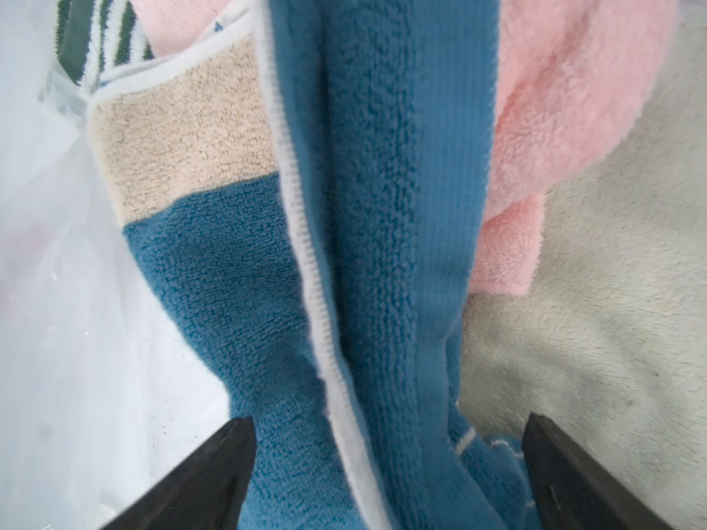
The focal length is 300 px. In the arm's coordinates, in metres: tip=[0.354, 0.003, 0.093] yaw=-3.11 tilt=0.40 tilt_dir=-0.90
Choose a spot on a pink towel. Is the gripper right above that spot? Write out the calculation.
Pink towel: pixel (581, 50)
Where the gripper would land: (393, 435)
Gap right in the picture ≈ 0.048 m
Gap up in the picture ≈ 0.106 m
Picture right, in the arm's axes = (cos(yaw), sin(yaw)) = (cos(-3.11), sin(-3.11)) = (-1.000, -0.032)
Picture up, in the arm's axes = (-sin(yaw), cos(yaw)) = (0.032, -1.000)
Move = gap right × picture right + gap up × picture up = 0.048 × (-1.000, -0.032) + 0.106 × (0.032, -1.000) = (-0.045, -0.108) m
Goal = tip + move = (0.354, 0.003) + (-0.045, -0.108) = (0.309, -0.105) m
Length of the move = √((-0.045)² + (-0.108)²) = 0.117 m
Lined up (within 0.02 m)? 0.117 ≥ 0.02, so no
